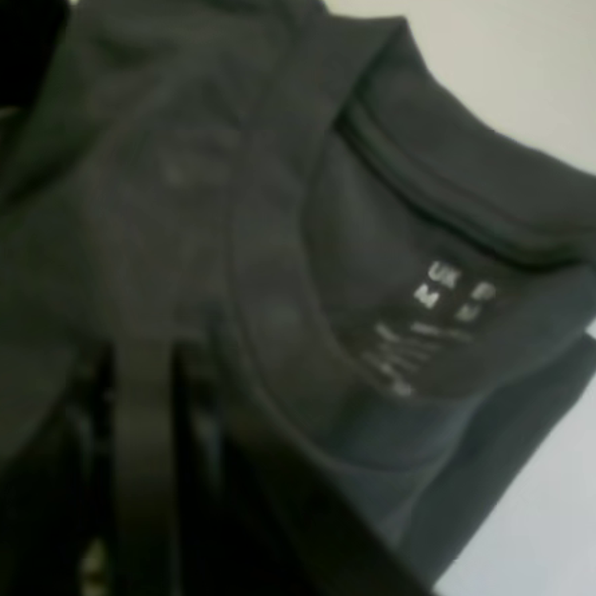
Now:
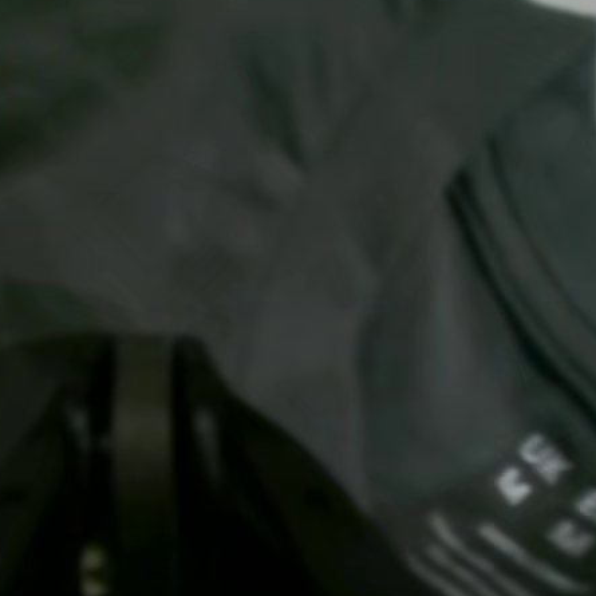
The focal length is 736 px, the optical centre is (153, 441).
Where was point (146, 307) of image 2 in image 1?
[171, 247]
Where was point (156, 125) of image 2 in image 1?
[158, 146]
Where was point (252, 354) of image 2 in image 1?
[240, 257]
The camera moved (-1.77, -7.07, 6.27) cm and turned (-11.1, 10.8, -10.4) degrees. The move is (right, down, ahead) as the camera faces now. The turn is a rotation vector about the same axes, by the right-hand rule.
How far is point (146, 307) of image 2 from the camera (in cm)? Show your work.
Same point in image 1: (171, 247)
Lens distortion: small
With the camera's turn undone = (171, 247) rotated by (11.1, -10.8, 10.4) degrees = (79, 76)
Parallax in y = 76 - 307 = -231 px
Pixels from centre = 76 - 441 = -365 px
Depth = (focal length × move down - pixels from centre × move ahead) / parallax = (736 × (-7.07) - (-365) × 6.27) / (-231) = (-5203.52 - (-2288.55)) / (-231) = -2914.97 / (-231) = 12.6 cm
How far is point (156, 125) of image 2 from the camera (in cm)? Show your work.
Same point in image 1: (158, 146)
Lens distortion: small
With the camera's turn undone = (158, 146) rotated by (11.1, -10.8, 10.4) degrees = (85, -46)
Parallax in y = -46 - 125 = -171 px
Pixels from centre = -46 - 441 = -487 px
Depth = (focal length × move down - pixels from centre × move ahead) / parallax = (736 × (-7.07) - (-487) × 6.27) / (-171) = (-5203.52 - (-3053.49)) / (-171) = -2150.03 / (-171) = 12.6 cm
